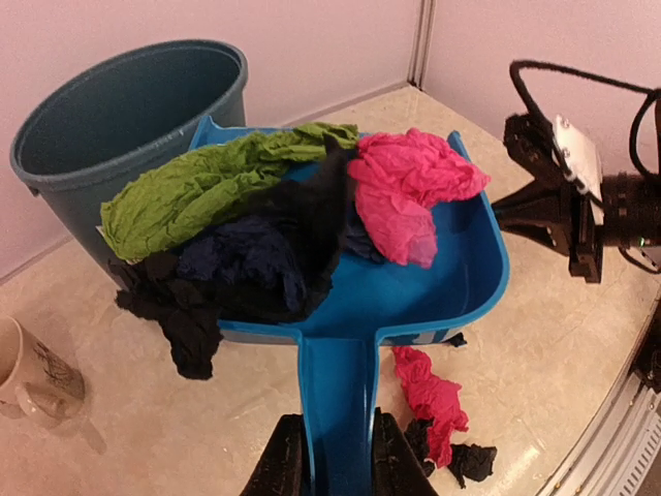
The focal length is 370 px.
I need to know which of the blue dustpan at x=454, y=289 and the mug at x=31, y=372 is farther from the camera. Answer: The mug
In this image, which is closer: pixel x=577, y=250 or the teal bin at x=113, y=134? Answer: Pixel x=577, y=250
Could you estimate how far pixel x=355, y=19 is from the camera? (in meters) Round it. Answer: 0.64 m
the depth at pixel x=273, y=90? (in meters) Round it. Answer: 0.64 m
